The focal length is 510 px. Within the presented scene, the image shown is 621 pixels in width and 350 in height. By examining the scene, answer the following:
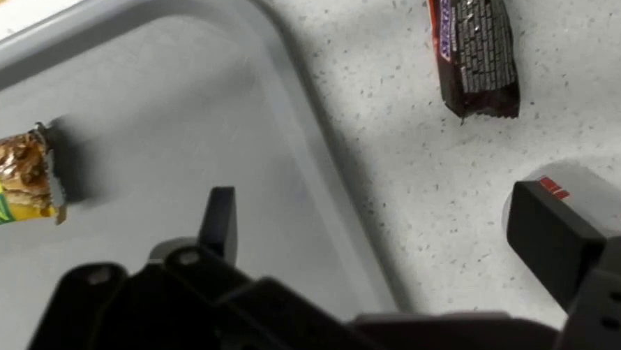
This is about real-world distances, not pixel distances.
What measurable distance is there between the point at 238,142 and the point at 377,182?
79 mm

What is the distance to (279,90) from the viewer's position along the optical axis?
24.2 cm

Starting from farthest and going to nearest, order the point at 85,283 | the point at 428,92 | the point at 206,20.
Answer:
the point at 428,92, the point at 206,20, the point at 85,283

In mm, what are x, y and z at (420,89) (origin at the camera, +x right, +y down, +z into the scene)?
(56, -44, 262)

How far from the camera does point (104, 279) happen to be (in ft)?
0.339

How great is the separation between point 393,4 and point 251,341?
0.199 m

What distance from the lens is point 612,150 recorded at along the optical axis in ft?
0.918

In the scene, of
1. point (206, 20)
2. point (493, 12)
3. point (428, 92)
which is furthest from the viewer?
point (428, 92)

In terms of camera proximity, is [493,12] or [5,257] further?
[5,257]

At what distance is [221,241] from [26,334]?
0.813 feet

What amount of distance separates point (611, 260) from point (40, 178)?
0.241m

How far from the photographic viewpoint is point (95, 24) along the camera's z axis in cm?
22.7

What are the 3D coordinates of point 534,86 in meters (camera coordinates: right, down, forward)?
(0.114, -0.045, 0.265)

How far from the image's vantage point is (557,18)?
0.252 metres

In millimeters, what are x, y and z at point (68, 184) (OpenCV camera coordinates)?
(-132, 5, 270)

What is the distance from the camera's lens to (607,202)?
0.238m

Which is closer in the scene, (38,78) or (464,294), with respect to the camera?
(38,78)

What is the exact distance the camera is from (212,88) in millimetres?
255

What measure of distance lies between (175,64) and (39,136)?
7.5 cm

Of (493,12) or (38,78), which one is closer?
(493,12)

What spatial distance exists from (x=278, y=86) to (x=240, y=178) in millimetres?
59

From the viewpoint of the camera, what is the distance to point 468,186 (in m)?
0.284

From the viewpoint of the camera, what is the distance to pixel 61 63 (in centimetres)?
24.6
